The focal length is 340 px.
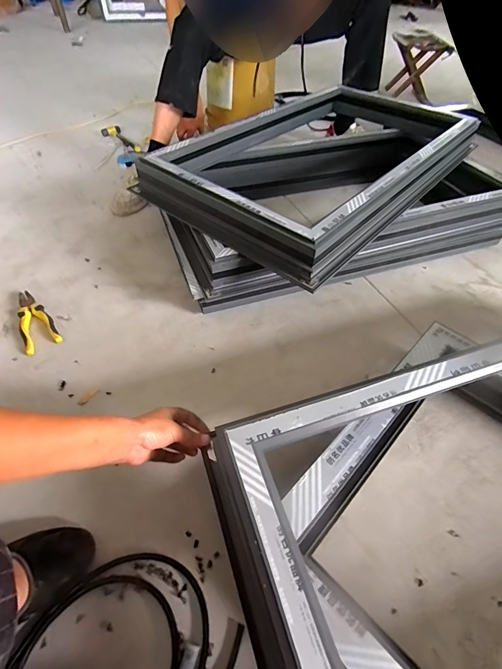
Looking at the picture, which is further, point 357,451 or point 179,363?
point 179,363

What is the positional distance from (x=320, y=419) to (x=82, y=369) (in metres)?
0.49

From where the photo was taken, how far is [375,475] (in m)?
0.56

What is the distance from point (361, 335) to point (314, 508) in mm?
419

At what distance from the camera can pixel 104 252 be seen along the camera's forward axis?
3.113 ft

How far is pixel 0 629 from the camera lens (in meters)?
0.16

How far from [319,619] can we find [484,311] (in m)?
0.77

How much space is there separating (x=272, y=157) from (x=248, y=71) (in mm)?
471

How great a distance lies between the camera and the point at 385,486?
55.4 centimetres

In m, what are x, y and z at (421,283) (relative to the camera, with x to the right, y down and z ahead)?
(0.437, -0.130, 0.879)

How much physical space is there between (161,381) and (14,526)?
307 millimetres

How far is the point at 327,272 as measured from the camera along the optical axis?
2.118 feet

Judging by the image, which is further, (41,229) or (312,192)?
(312,192)

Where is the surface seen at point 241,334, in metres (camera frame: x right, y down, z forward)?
(-0.021, -0.001, 0.758)

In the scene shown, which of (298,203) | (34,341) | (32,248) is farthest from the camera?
(298,203)

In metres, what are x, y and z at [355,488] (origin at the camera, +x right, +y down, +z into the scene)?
(0.163, 0.241, 0.535)

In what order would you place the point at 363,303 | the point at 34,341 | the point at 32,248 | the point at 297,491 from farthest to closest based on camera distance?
the point at 32,248, the point at 363,303, the point at 34,341, the point at 297,491

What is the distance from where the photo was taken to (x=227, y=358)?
71.8cm

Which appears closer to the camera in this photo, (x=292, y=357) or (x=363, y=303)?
(x=292, y=357)

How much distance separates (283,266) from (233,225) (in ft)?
0.46

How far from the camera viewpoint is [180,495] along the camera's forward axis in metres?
0.54

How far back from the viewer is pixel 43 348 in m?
0.72

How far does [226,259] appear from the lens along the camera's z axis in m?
0.68
